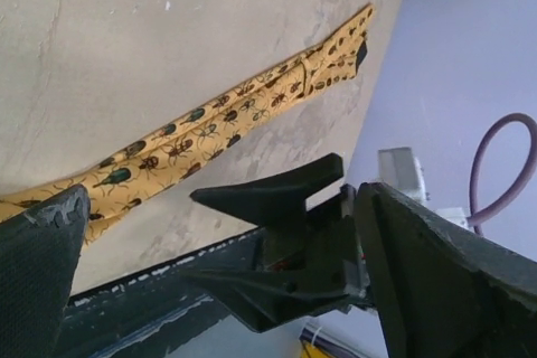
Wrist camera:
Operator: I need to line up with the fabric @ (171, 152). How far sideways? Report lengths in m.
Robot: The arm's lateral step to align the jaws with the fabric @ (171, 152) is 0.063 meters to the left.
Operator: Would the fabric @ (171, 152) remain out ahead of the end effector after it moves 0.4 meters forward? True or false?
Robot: False.
